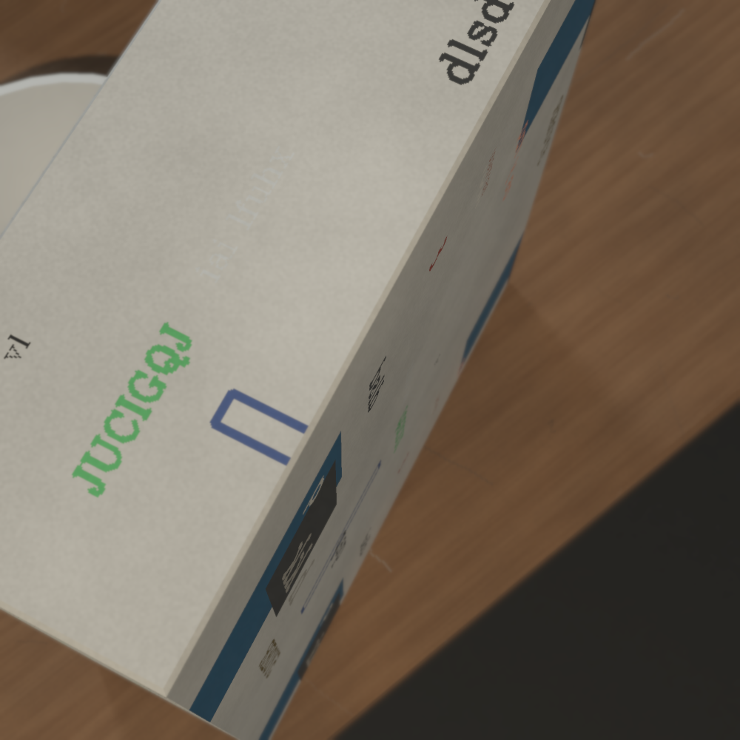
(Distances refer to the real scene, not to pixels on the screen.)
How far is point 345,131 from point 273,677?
0.478 ft

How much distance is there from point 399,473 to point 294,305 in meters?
0.18

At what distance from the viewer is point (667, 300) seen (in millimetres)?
416

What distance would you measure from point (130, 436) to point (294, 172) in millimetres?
48

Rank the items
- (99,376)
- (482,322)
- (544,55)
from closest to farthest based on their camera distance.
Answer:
(99,376) < (544,55) < (482,322)

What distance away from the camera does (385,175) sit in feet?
0.64

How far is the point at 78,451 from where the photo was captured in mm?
179

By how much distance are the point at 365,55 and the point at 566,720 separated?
3.693ft

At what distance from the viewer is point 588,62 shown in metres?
0.45

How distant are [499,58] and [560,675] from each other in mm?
1120

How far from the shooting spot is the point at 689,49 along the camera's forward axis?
44.7 cm

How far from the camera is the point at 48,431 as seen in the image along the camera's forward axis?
0.18m

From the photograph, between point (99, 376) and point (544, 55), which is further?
point (544, 55)

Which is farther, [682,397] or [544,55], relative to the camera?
[682,397]

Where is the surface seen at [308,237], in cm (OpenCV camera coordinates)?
(-0.9, -2.0, 19.0)

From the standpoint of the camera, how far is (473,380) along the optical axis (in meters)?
0.41

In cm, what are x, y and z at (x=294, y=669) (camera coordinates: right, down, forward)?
(-2.0, 8.0, 33.5)

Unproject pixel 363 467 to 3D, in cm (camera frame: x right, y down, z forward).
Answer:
(-0.1, 2.1, 26.6)

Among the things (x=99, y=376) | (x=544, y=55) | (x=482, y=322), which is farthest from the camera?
(x=482, y=322)

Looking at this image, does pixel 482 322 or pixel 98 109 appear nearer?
pixel 98 109

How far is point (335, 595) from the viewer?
348 millimetres

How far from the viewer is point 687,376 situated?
0.41 metres

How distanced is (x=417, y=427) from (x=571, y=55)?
0.12m
